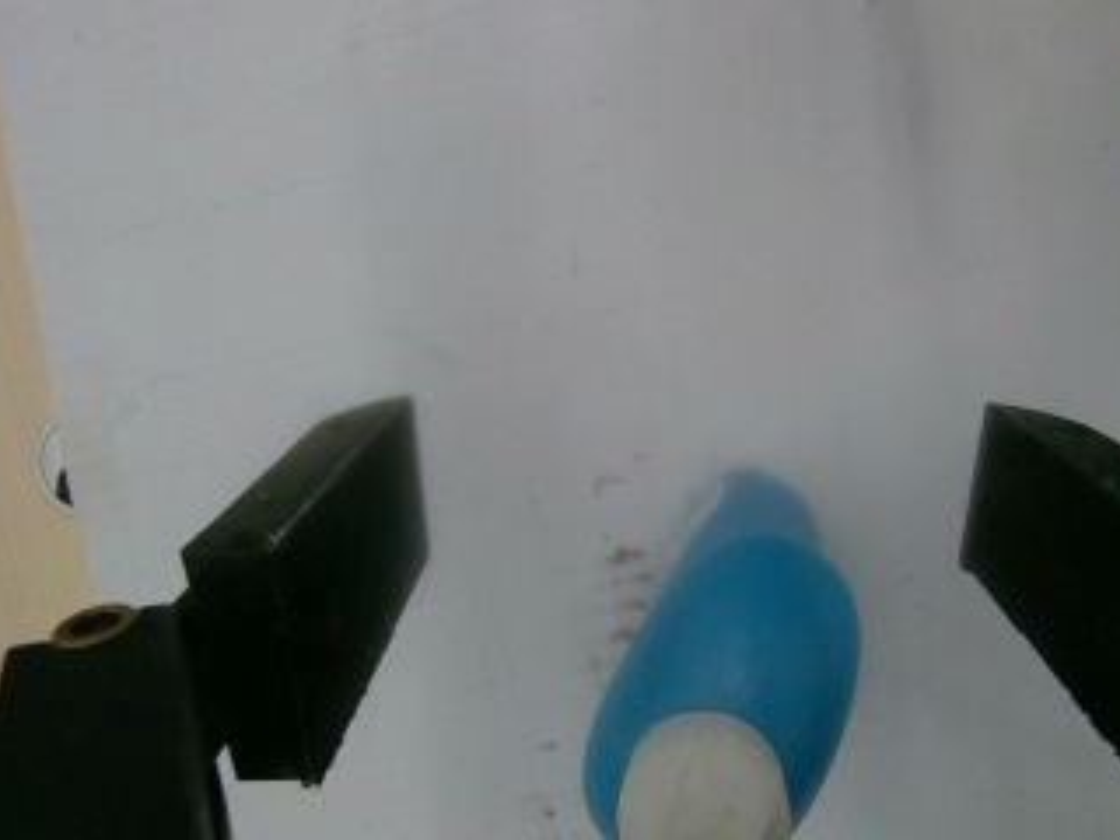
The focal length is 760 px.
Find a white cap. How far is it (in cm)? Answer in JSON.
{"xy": [705, 778], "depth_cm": 13.9}
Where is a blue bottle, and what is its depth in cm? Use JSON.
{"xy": [719, 722], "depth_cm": 15.0}
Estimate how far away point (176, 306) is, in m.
0.355
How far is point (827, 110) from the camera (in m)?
0.311
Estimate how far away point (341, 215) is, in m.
0.342
